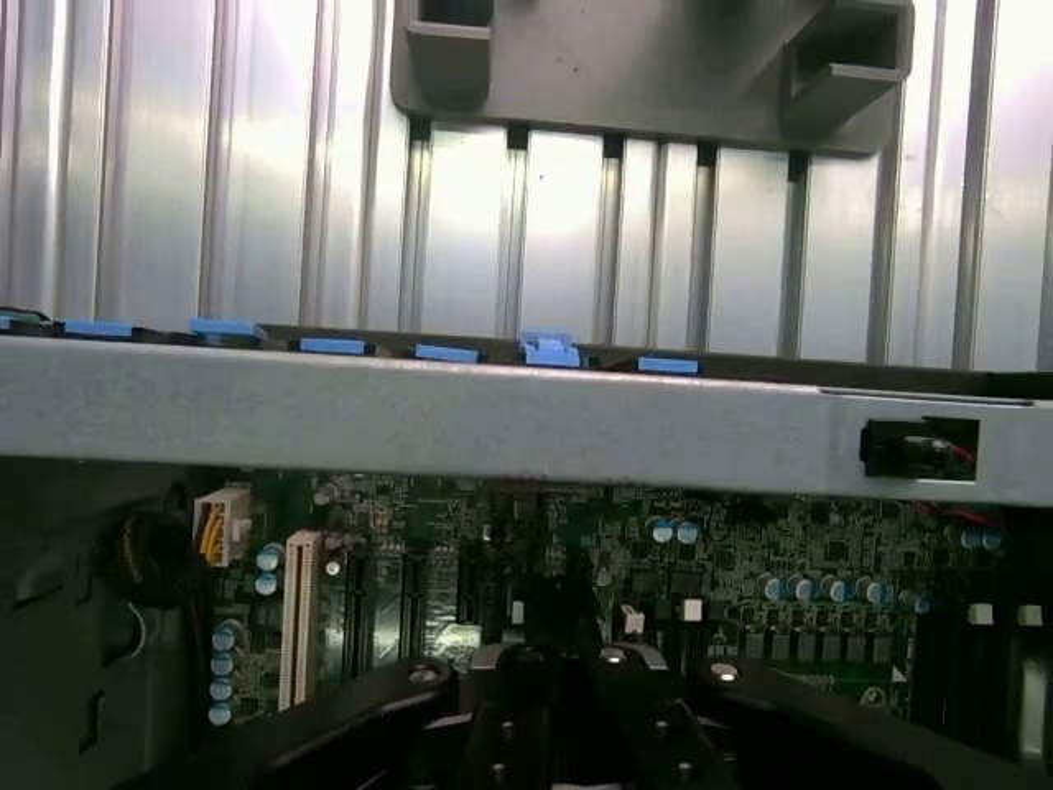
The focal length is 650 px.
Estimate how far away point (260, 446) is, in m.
0.092
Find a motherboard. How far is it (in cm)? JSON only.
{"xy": [816, 588], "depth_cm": 25.2}
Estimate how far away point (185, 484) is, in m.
0.228
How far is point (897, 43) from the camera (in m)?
0.228
